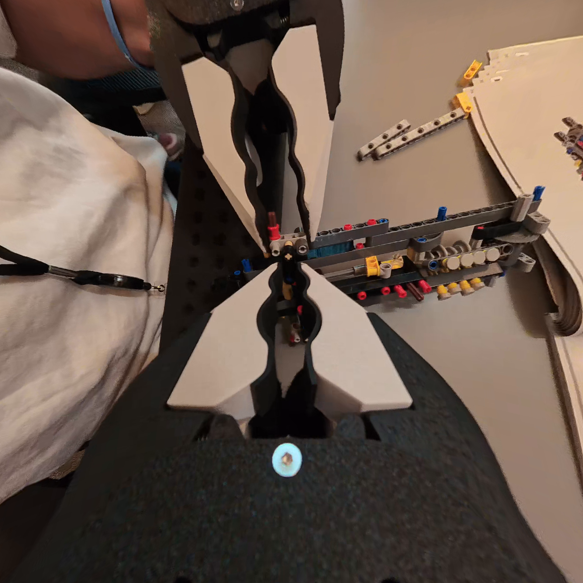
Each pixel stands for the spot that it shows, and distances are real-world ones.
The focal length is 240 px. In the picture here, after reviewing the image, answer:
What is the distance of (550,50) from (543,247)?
0.198 m

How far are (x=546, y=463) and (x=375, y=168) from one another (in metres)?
0.273

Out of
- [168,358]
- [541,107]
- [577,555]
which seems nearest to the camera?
[168,358]

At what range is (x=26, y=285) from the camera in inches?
5.90

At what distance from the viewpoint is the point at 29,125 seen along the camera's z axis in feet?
0.588

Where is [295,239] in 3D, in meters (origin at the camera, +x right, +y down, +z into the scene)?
(0.003, -0.032, 0.150)

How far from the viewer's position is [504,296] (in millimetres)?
203

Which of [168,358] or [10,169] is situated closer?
[168,358]

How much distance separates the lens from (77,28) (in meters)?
0.216

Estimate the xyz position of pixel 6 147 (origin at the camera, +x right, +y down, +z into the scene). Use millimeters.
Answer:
(-191, -97, 164)

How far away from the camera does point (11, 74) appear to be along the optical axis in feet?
0.546

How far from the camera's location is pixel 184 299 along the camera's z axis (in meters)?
0.214

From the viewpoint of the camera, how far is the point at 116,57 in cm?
23.7

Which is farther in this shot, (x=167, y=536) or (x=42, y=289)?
(x=42, y=289)

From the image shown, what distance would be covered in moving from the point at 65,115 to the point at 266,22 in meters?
0.205

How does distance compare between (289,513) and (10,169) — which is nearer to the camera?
(289,513)

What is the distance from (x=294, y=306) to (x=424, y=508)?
124mm

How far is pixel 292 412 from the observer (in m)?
0.207

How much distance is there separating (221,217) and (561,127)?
31.3cm

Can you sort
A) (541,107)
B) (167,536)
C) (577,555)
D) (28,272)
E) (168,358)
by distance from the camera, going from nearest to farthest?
(167,536)
(168,358)
(28,272)
(577,555)
(541,107)

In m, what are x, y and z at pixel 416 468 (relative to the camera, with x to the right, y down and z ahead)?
(0.025, 0.035, 0.048)

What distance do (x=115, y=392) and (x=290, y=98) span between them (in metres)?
0.270

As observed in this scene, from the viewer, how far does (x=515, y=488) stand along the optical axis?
0.595 feet
